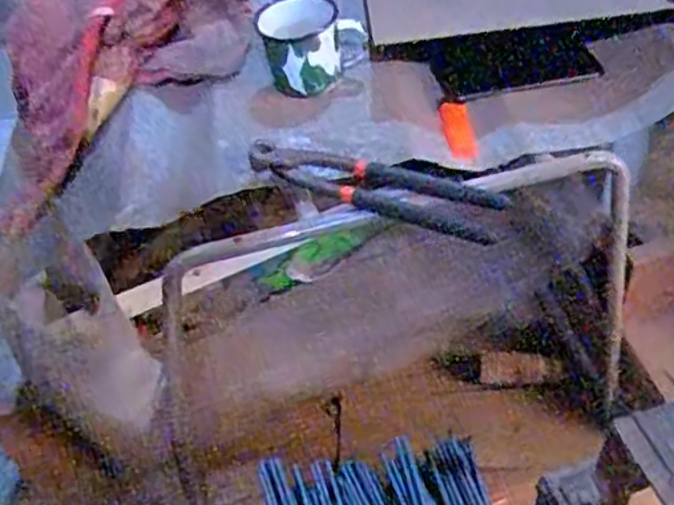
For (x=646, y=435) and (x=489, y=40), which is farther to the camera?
(x=489, y=40)

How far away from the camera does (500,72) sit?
0.710 metres

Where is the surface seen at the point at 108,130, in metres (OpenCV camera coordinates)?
(-0.249, -0.133, 0.850)

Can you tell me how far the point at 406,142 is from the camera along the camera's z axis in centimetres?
69.0

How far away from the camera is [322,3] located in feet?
2.337

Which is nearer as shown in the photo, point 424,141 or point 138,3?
point 424,141

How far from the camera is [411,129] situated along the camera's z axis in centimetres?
68.6

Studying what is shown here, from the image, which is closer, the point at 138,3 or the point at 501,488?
the point at 138,3

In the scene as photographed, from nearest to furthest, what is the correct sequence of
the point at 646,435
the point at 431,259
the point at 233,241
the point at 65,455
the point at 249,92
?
the point at 646,435, the point at 233,241, the point at 249,92, the point at 65,455, the point at 431,259

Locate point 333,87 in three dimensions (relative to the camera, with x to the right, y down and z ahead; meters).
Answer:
(-0.003, -0.158, 0.724)

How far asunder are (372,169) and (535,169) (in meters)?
0.141

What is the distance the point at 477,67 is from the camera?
2.325 feet

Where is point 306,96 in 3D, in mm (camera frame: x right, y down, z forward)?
(-29, -151, 733)

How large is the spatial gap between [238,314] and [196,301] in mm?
62

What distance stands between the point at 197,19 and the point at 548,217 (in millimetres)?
462

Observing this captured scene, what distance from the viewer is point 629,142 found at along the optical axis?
72.2cm

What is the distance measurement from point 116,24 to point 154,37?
1.64 inches

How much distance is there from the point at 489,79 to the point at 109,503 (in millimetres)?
610

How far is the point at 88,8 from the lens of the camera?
0.822m

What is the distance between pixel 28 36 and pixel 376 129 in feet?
1.421

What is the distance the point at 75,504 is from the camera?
850 mm

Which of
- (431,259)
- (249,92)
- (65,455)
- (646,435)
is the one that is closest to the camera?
(646,435)

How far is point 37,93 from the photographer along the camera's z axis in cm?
89.3
